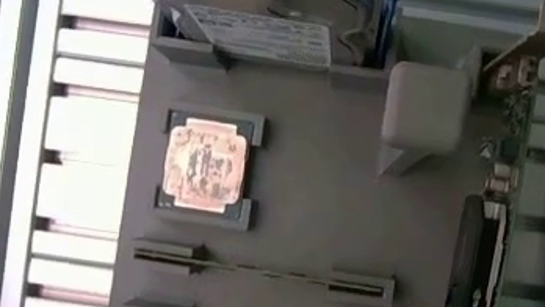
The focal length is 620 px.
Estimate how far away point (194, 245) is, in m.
0.35
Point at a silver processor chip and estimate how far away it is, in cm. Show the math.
Location: (207, 152)
Edge pixels: (198, 209), (211, 120)
Apparent span = sqrt((211 - 198)**2 + (209 - 120)**2) = 90 px
True span ~ 4.9 cm
Depth = focal length * true span / apparent span = 620 * 4.9 / 90 = 33.8 cm
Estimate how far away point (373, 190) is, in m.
0.35
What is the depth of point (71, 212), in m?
0.36
